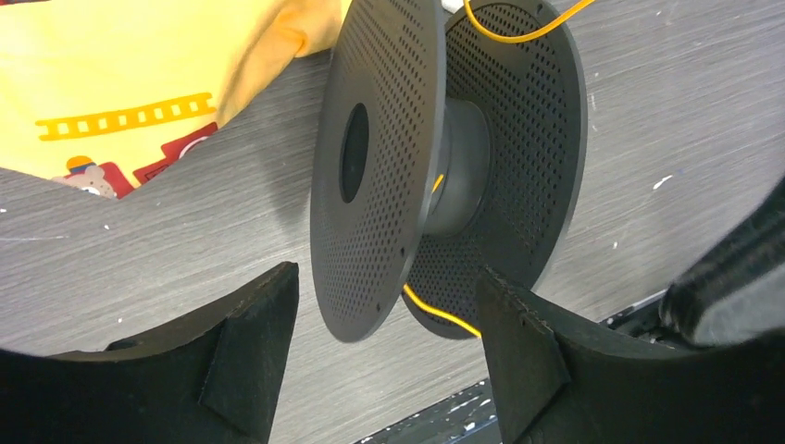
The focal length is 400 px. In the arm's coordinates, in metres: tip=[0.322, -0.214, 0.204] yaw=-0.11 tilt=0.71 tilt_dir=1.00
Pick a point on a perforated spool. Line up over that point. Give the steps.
Perforated spool: pixel (508, 94)
Spot straight below the gripper: (367, 254)
Error right in the picture ~ 0.085 m
Error up in the picture ~ 0.069 m
Picture right, in the arm's axes = (cos(yaw), sin(yaw)) = (cos(-0.11), sin(-0.11)) = (0.994, -0.110)
Picture up, in the arm's axes = (-sin(yaw), cos(yaw)) = (0.110, 0.994)
Move = error right * picture right + error up * picture up = 0.085 * (0.994, -0.110) + 0.069 * (0.110, 0.994) = (0.092, 0.059) m
Goal = tip + move = (0.322, -0.214) + (0.092, 0.059) = (0.414, -0.155) m
Length of the move = sqrt(0.092**2 + 0.059**2) = 0.109 m
Already lined up (within 0.02 m)? 0.109 >= 0.02, so no
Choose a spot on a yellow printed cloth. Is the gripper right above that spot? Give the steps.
Yellow printed cloth: pixel (131, 74)
Spot straight below the gripper: (367, 254)
Error right in the picture ~ -0.102 m
Error up in the picture ~ 0.082 m
Picture right, in the arm's axes = (cos(yaw), sin(yaw)) = (cos(-0.11), sin(-0.11)) = (0.994, -0.110)
Picture up, in the arm's axes = (-sin(yaw), cos(yaw)) = (0.110, 0.994)
Move = error right * picture right + error up * picture up = -0.102 * (0.994, -0.110) + 0.082 * (0.110, 0.994) = (-0.092, 0.093) m
Goal = tip + move = (0.322, -0.214) + (-0.092, 0.093) = (0.230, -0.121) m
Length of the move = sqrt((-0.092)**2 + 0.093**2) = 0.131 m
Lined up (within 0.02 m)? 0.131 >= 0.02, so no
